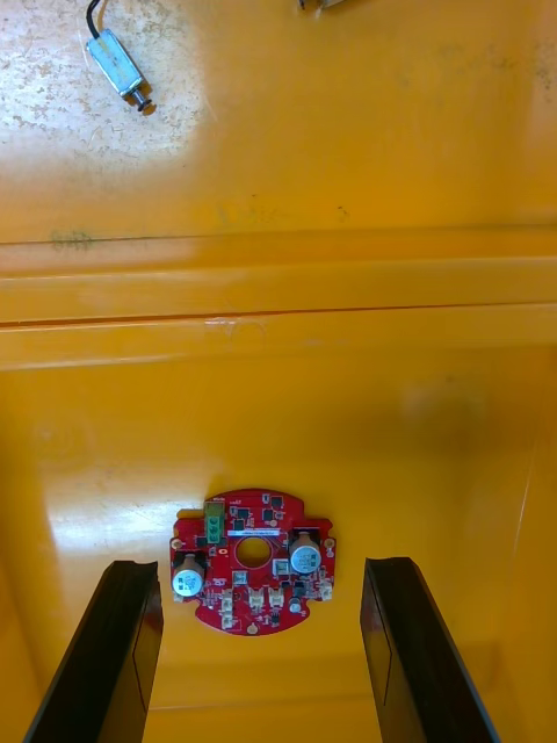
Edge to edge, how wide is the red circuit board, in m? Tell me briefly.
Somewhere near 0.091 m.
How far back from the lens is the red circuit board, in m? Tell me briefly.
0.253 m, roughly.
